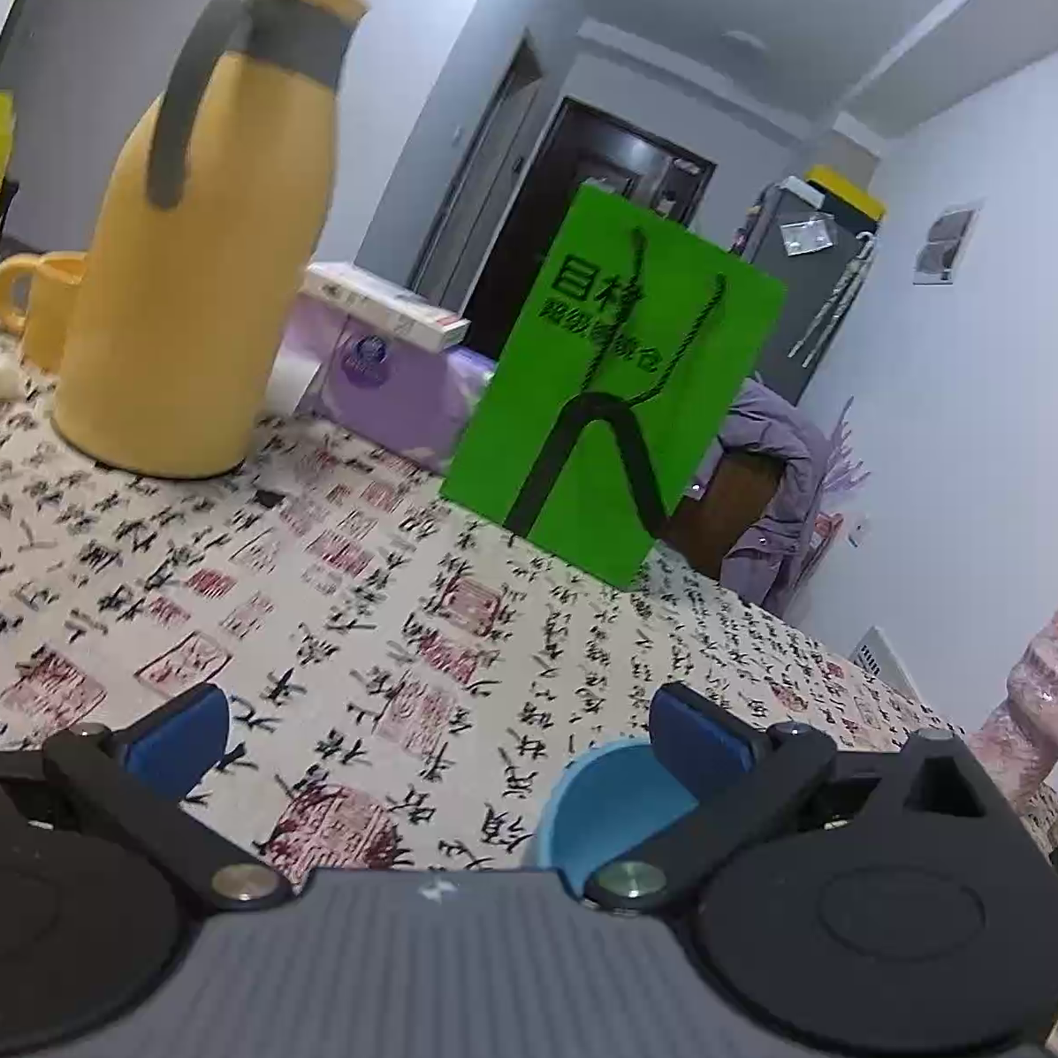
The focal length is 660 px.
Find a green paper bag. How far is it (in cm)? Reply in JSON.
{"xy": [637, 335], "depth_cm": 46.5}
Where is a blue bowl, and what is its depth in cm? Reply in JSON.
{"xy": [612, 797], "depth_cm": 22.8}
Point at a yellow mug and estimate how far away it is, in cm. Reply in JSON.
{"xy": [53, 275], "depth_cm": 41.6}
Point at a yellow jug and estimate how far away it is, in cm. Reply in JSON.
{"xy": [215, 203], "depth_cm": 30.9}
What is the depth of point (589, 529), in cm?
52.1
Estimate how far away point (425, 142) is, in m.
2.609
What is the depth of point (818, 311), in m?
2.624
